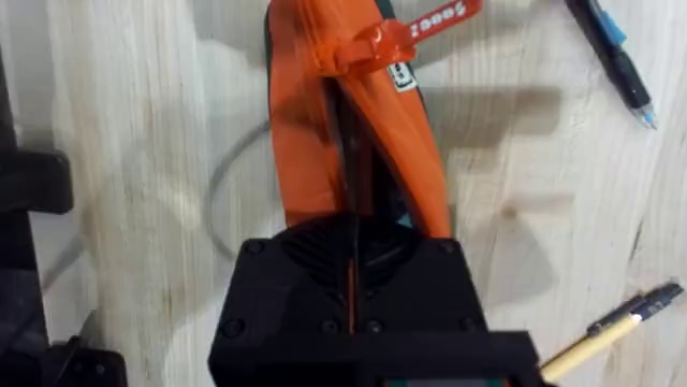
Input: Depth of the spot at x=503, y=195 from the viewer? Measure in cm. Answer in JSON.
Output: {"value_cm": 26.7}
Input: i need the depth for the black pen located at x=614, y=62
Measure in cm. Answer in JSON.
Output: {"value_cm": 23.2}
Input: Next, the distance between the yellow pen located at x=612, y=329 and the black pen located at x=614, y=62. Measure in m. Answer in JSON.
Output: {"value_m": 0.179}
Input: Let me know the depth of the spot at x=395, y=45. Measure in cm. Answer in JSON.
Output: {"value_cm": 16.8}
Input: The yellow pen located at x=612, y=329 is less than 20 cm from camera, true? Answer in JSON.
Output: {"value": false}
